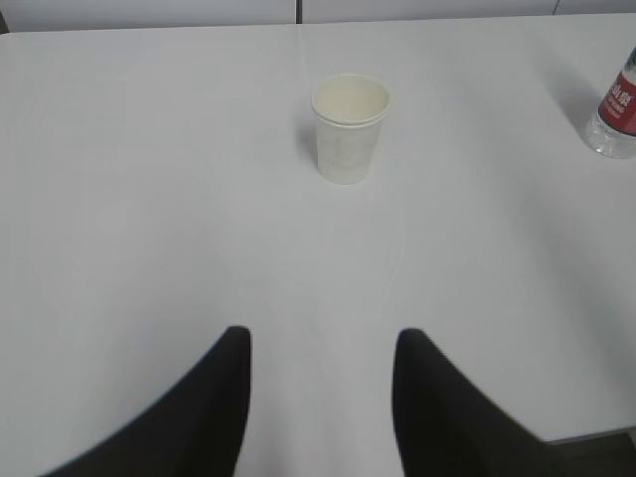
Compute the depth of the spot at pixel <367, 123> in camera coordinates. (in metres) About 0.407 m.
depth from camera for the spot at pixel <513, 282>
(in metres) About 0.409 m.
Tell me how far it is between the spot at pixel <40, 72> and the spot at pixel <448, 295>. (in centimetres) About 52.2 cm.
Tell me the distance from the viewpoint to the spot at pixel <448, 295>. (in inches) About 15.7 in.
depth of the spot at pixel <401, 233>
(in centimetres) About 44.0 cm.
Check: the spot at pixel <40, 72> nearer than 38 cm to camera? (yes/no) No.
